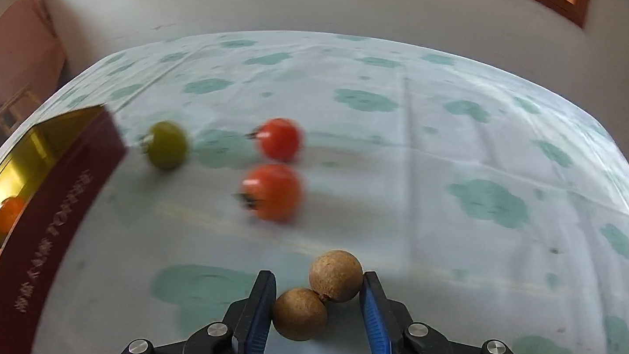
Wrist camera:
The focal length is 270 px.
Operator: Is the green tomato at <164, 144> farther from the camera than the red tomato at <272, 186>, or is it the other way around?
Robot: green tomato
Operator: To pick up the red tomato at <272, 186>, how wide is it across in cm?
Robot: 3.2
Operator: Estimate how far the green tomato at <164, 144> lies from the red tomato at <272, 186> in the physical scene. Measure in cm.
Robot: 9.5
